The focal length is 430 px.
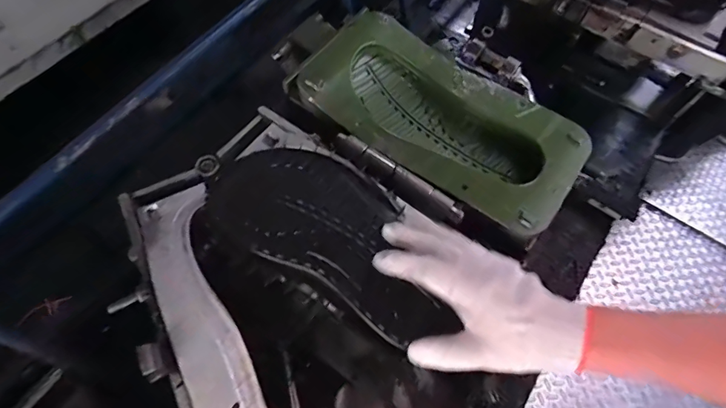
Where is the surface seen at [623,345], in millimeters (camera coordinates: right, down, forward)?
(188, 102, 312)

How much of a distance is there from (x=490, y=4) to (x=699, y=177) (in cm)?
112.1

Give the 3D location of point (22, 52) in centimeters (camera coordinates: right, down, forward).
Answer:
(-60.8, -27.1, 77.4)

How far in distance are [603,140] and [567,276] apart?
0.260 metres

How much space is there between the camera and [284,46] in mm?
543

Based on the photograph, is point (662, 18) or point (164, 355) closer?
point (164, 355)

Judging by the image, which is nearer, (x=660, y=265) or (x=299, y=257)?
(x=299, y=257)

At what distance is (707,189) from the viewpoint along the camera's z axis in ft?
4.613

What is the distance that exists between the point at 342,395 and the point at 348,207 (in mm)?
209

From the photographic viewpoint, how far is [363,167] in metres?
0.457

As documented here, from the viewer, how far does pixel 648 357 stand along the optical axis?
30.6cm

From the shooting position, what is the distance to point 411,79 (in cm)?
55.2

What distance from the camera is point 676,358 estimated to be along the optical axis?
30.0cm

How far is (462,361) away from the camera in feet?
1.083

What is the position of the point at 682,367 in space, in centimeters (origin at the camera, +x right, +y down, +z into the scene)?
(21.9, 11.2, 29.7)

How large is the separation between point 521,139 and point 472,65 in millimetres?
114

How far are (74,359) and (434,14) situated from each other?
74.7cm

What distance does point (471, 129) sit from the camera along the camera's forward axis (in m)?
0.536

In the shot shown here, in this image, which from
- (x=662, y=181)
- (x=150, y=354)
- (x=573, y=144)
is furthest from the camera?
(x=662, y=181)

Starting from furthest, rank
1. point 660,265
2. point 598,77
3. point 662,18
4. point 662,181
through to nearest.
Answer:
1. point 662,181
2. point 660,265
3. point 598,77
4. point 662,18

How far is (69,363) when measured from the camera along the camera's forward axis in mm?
464

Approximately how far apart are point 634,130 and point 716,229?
92.0 centimetres

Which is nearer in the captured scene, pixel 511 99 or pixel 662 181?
pixel 511 99
